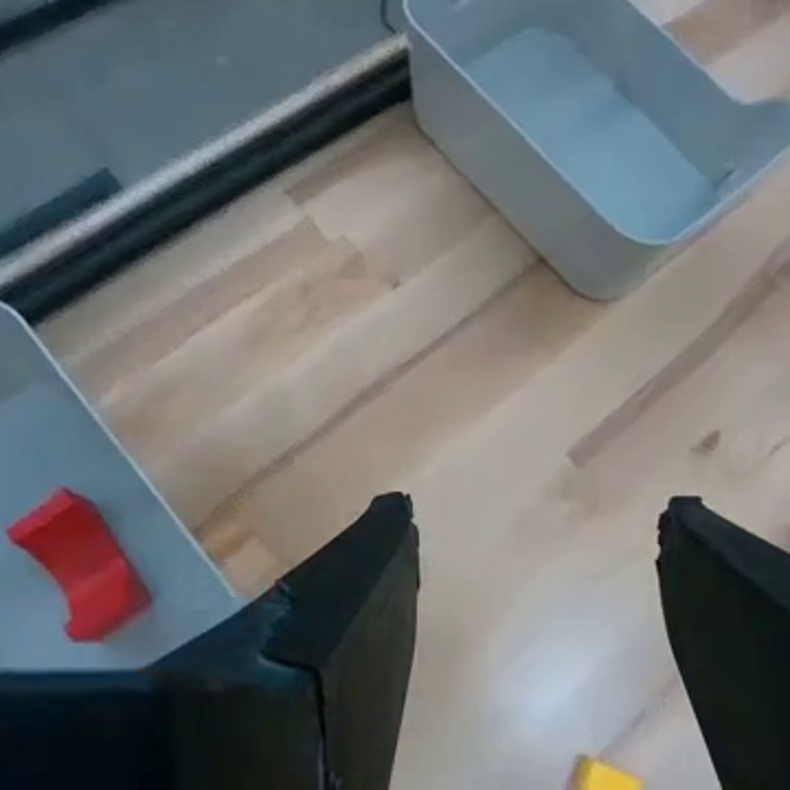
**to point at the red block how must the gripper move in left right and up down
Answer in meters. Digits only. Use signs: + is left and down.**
(0.193, 0.121)

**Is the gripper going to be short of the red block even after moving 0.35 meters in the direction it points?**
no

